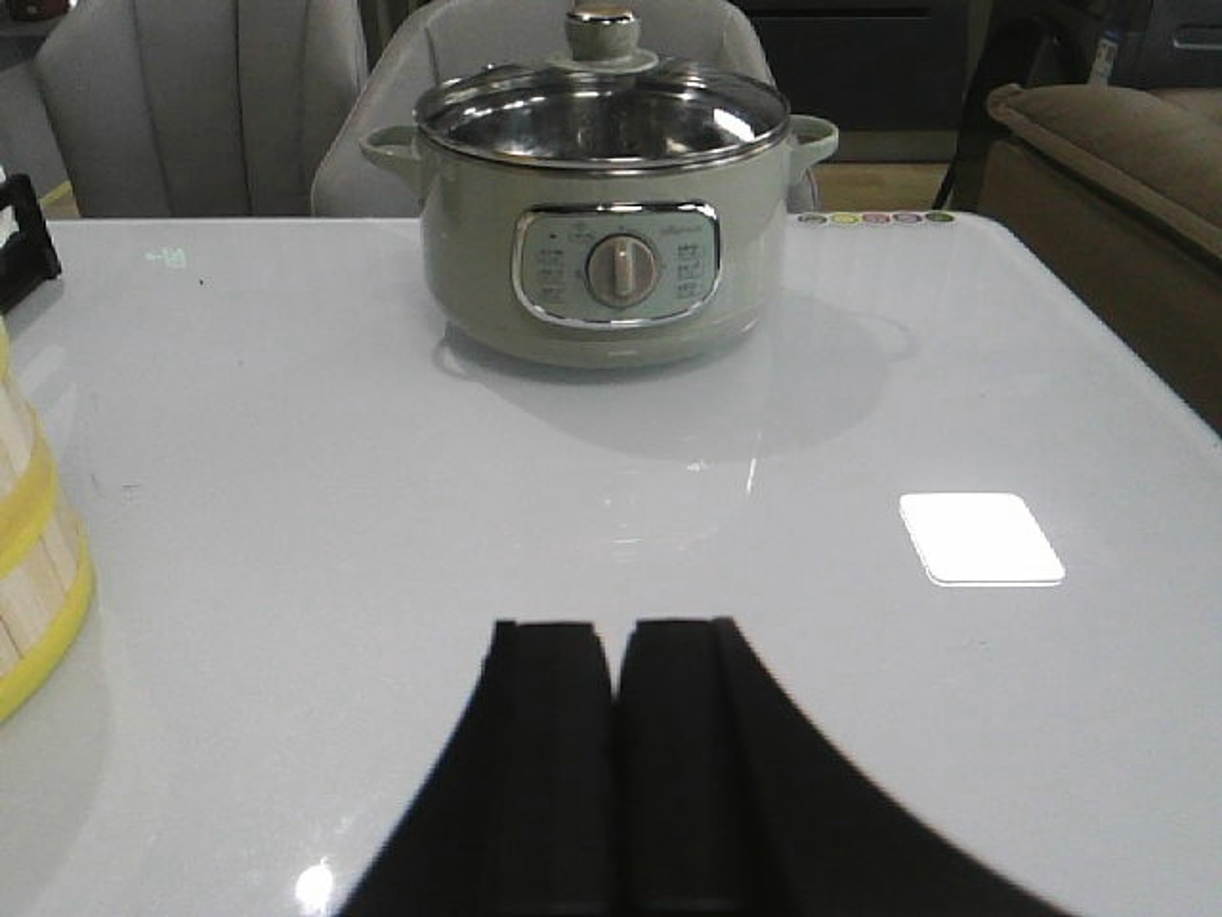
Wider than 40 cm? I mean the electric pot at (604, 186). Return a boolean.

false

